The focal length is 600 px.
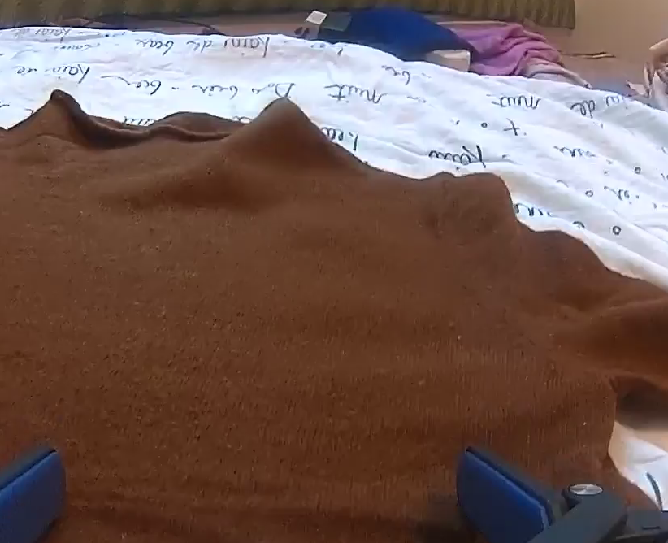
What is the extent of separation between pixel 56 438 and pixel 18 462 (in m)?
0.051

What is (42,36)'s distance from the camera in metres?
0.530

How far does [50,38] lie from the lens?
1.704ft

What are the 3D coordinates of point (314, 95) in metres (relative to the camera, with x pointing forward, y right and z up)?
(0.429, -0.013, 0.128)

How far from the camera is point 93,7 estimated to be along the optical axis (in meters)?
0.952

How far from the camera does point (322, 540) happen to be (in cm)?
14.3

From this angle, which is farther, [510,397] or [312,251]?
[312,251]

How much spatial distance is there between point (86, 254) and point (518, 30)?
89.9cm

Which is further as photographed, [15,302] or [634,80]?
[634,80]

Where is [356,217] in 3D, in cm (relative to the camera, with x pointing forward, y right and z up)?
(28.9, 1.1, 2.6)

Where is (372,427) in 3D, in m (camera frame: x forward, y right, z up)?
(0.177, 0.012, -0.046)

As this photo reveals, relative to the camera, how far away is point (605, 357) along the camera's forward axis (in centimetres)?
21.3

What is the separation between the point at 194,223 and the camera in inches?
10.54

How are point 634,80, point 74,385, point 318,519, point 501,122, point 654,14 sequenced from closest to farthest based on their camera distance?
point 318,519
point 74,385
point 501,122
point 634,80
point 654,14

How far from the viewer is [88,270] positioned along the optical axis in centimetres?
22.6

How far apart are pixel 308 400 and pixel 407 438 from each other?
3.3 centimetres

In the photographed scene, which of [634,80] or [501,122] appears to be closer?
[501,122]

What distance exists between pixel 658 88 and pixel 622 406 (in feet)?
2.893

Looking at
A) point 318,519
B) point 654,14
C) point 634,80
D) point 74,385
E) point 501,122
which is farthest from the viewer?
point 654,14

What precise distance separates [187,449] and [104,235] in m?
0.126

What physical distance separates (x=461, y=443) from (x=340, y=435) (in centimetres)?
3.7

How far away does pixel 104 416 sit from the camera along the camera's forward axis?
0.165 m

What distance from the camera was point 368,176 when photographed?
1.086ft
